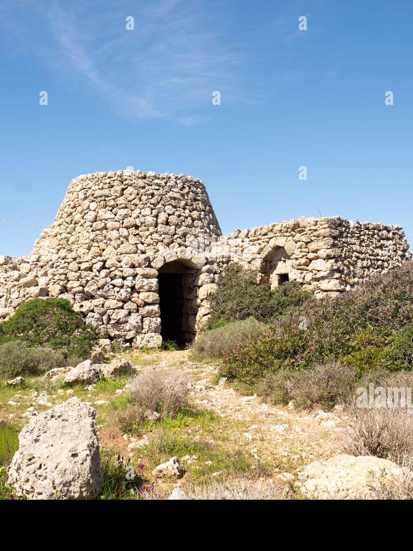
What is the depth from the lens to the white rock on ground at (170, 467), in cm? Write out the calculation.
Edge pixels: (152, 471), (184, 471)
True size across the line of sight ≈ 32.1 cm
Size in pixels = 184 - 152 = 32 px
Focal length ≈ 450 px
Distance from the camera = focal length × true size / size in pixels = 450 × 32.1 / 32 = 451.4 cm
